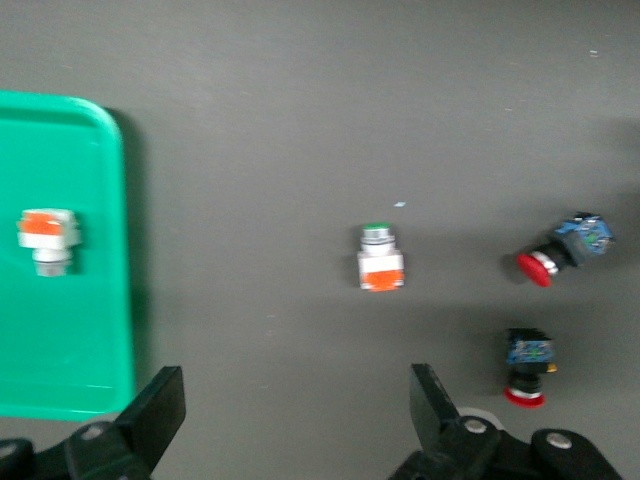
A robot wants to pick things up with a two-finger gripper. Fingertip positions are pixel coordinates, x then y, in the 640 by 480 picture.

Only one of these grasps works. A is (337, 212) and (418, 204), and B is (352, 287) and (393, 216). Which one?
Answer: B

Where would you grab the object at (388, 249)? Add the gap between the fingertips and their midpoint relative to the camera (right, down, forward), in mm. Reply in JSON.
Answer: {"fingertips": [[348, 256], [408, 251]], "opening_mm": 59, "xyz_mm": [55, 10, 385]}

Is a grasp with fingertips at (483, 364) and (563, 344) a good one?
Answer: Yes

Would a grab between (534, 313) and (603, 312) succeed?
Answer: No

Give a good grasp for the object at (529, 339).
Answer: [[484, 358], [561, 353]]

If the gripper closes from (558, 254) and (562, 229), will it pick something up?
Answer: No

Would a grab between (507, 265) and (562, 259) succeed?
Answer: No

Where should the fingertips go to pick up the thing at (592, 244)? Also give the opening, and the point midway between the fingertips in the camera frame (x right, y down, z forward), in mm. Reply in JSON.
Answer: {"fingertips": [[560, 210], [565, 271]], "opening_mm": 63, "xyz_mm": [237, -3, 379]}

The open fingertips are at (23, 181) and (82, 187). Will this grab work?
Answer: No

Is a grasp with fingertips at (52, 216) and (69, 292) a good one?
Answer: No

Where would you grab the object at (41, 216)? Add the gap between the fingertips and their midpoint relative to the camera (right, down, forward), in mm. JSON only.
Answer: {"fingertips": [[55, 200], [66, 277]], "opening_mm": 80, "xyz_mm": [-262, -4, 384]}

